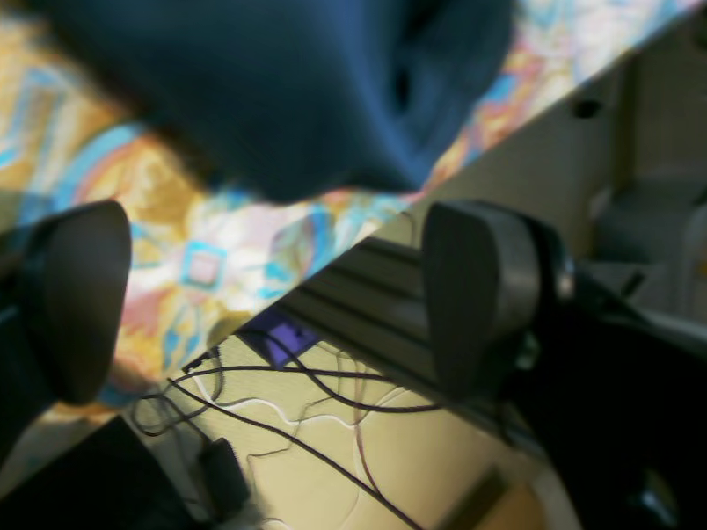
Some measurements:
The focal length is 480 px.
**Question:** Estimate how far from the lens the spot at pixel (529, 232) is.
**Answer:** 81 millimeters

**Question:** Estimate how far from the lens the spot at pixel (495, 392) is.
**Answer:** 87 millimeters

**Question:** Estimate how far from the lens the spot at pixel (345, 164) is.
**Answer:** 128 millimeters

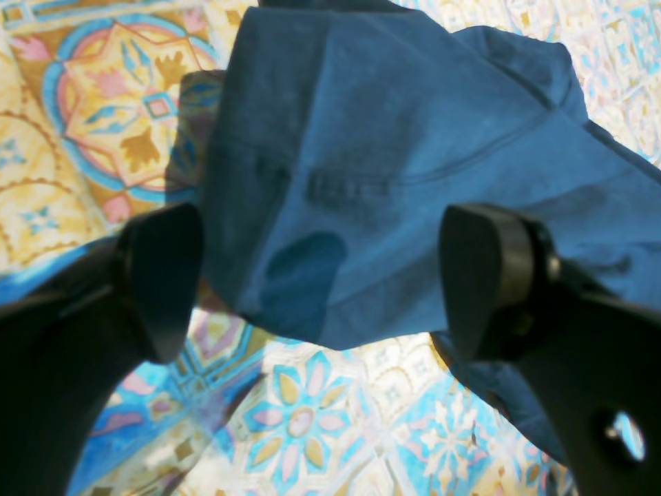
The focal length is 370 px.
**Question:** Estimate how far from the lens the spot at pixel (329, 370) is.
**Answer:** 213 millimeters

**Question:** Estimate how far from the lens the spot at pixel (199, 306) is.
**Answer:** 181 millimeters

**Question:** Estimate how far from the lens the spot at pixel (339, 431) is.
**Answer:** 216 millimeters

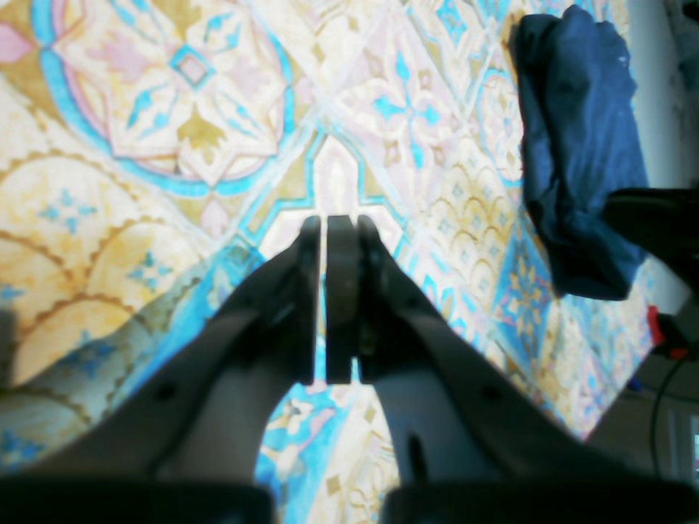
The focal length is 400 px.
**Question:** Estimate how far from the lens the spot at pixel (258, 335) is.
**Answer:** 79 millimeters

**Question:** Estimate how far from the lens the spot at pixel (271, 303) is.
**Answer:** 84 millimeters

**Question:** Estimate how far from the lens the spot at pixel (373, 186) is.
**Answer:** 191 millimeters

